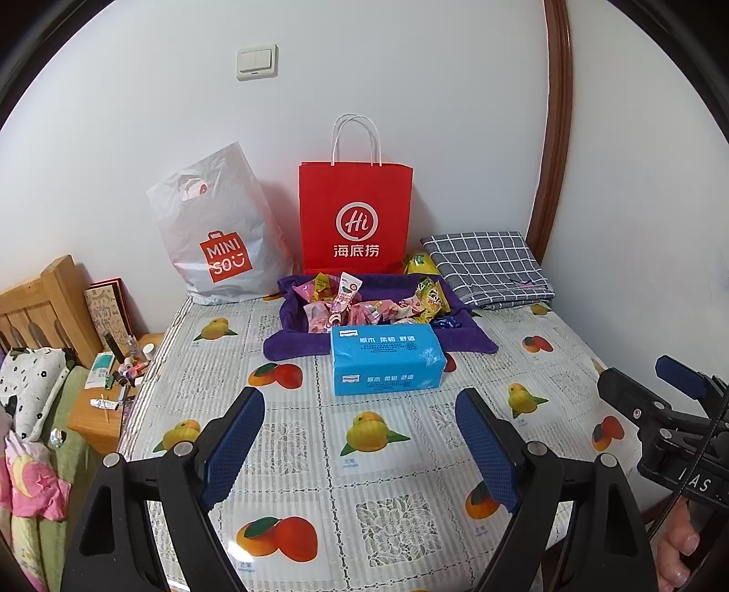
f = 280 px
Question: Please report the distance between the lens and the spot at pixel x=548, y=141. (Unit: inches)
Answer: 21.8 inches

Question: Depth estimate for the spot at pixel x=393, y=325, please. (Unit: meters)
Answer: 0.418 meters

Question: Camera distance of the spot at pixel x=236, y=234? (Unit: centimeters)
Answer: 46.9 centimeters

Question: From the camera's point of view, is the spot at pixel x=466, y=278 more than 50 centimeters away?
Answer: Yes

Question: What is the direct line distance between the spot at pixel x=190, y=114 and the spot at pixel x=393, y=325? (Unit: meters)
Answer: 0.628 meters

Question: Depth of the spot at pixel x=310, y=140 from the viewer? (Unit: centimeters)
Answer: 51.7 centimeters

